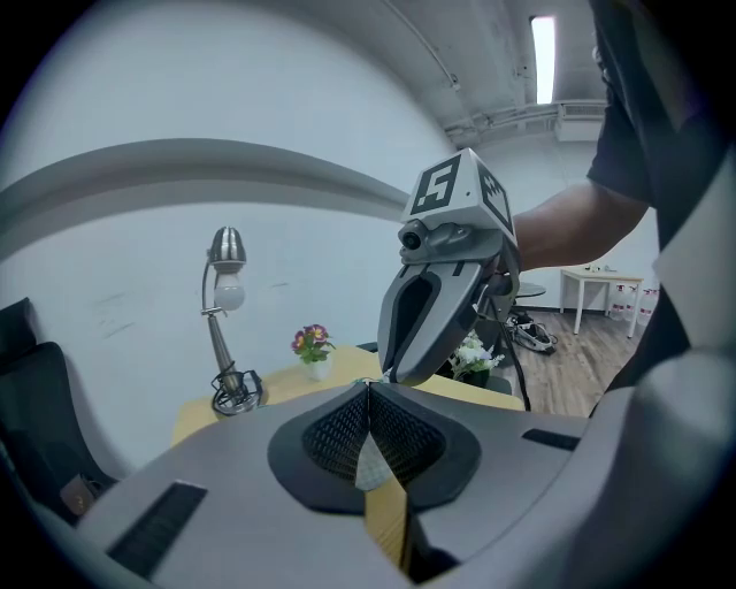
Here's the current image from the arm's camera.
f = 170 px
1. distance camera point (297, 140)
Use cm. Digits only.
52
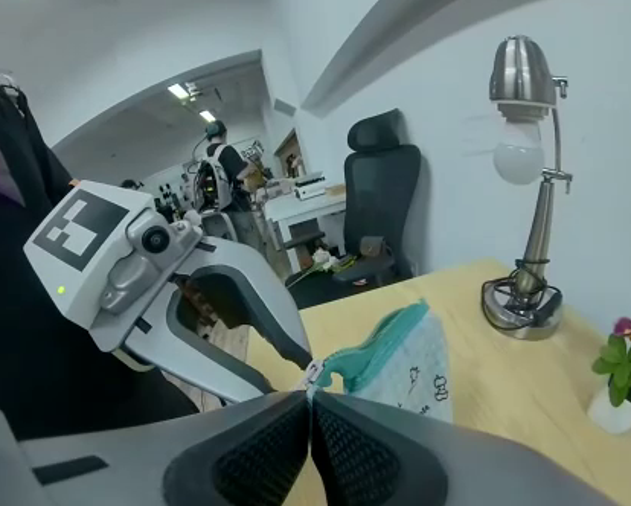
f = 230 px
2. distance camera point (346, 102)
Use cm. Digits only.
139
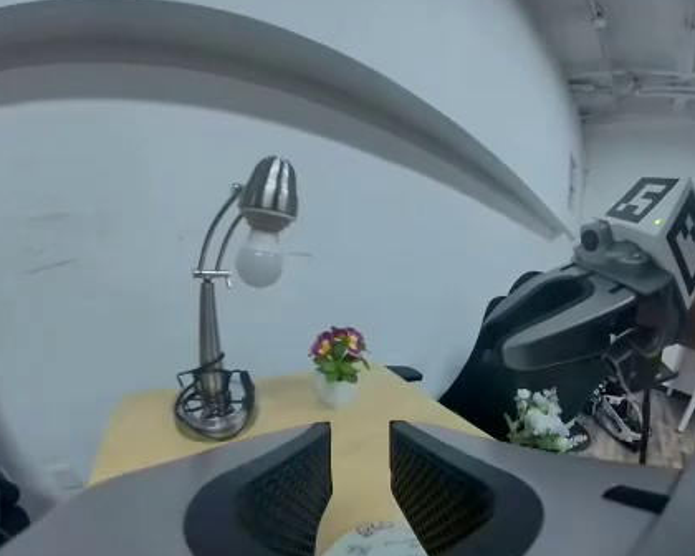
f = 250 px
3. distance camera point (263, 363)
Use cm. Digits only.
70
